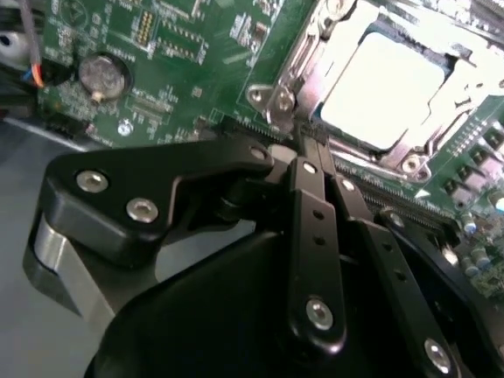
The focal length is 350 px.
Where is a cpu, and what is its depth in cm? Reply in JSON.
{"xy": [381, 89], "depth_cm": 14.7}
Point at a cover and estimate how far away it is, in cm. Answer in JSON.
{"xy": [477, 66], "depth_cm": 14.4}
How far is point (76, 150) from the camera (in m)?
0.175
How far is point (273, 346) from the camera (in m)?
0.062
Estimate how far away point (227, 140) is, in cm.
11.4
